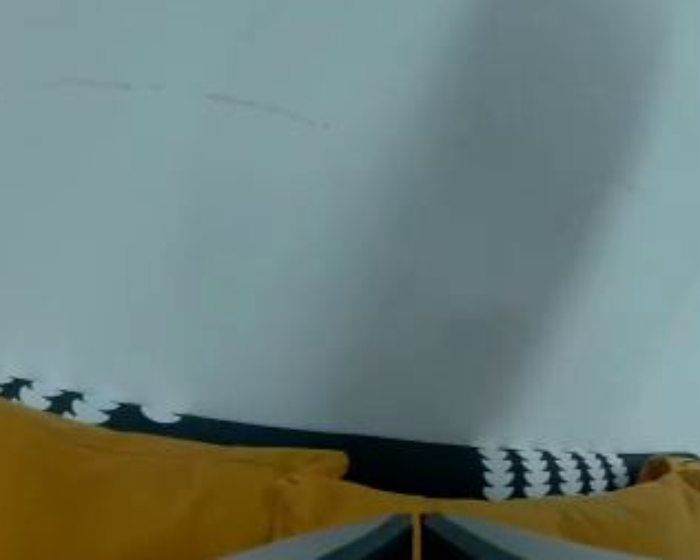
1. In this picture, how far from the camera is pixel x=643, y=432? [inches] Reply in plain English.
Pixel x=643, y=432 is at a depth of 16.4 in.
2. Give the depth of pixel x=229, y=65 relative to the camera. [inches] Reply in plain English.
The camera depth at pixel x=229, y=65 is 10.2 in.
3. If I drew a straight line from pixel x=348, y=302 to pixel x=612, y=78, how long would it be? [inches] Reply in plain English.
Pixel x=348, y=302 and pixel x=612, y=78 are 14.5 in apart.
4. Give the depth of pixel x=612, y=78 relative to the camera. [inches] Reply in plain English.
From the lens, pixel x=612, y=78 is about 10.9 in away.
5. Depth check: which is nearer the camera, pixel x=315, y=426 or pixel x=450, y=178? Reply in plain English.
Of pixel x=315, y=426 and pixel x=450, y=178, the shallower in depth is pixel x=450, y=178.
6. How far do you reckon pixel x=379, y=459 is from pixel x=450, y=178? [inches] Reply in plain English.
The estimated distance from pixel x=450, y=178 to pixel x=379, y=459 is 11.5 in.
